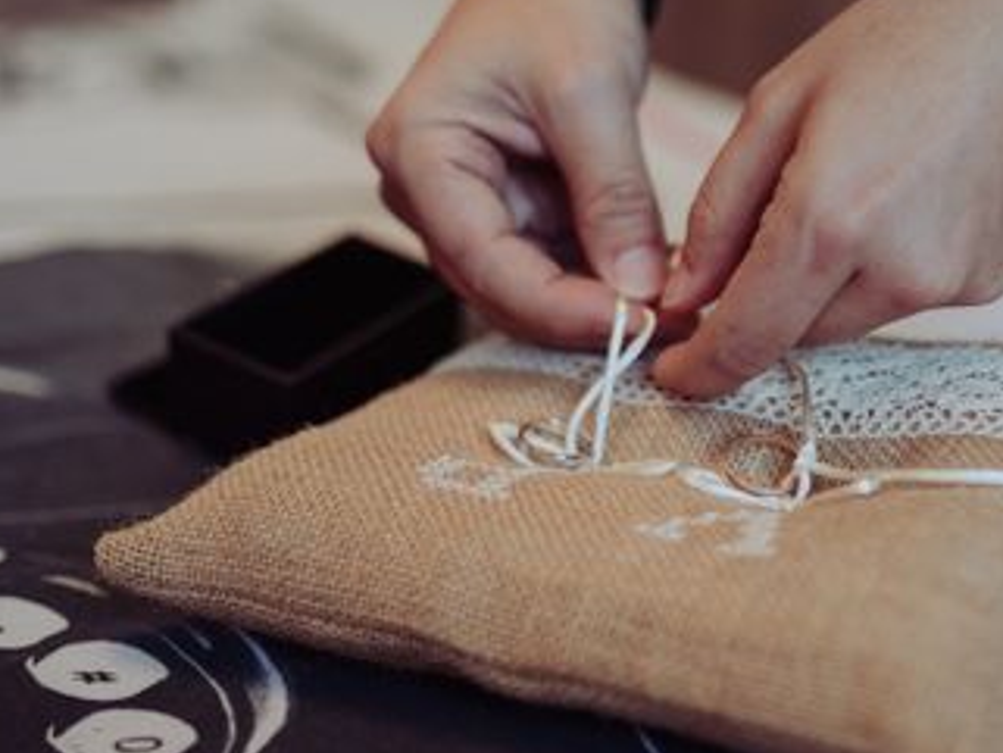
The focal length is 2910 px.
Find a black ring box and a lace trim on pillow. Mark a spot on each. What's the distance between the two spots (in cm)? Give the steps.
Black ring box: pixel (295, 348), depth ≈ 70.6 cm
Lace trim on pillow: pixel (942, 407), depth ≈ 58.9 cm
Difference in the image plane ≈ 15.0 cm
Depth difference = 70.6 - 58.9 = 11.7 cm
Distance = sqrt(difference in the image plane^2 + depth difference^2) = sqrt(15.0^2 + 11.7^2) = 19.0 cm
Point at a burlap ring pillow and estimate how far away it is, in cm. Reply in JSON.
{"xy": [720, 557], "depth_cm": 54.2}
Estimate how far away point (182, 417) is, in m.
0.698
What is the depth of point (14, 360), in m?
0.752
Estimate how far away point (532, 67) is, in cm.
65.0
